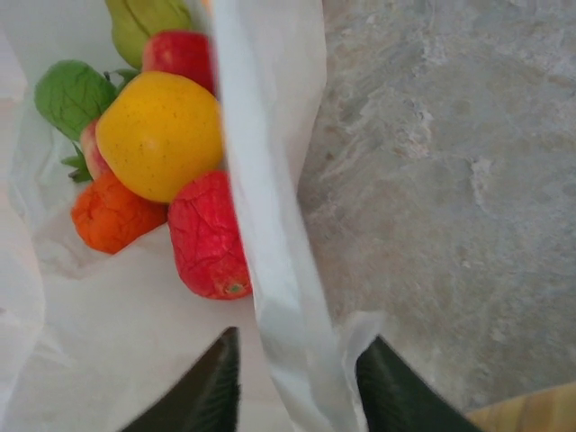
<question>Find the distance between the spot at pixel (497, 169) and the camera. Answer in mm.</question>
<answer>roughly 152 mm</answer>
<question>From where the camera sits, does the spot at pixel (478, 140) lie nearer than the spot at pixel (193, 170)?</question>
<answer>yes</answer>
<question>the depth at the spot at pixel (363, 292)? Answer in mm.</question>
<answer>roughly 171 mm</answer>
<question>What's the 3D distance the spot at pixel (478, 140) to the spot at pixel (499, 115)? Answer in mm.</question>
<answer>roughly 14 mm</answer>
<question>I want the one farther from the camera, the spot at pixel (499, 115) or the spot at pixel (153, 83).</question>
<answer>the spot at pixel (153, 83)</answer>
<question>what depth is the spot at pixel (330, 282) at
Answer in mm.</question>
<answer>roughly 182 mm</answer>
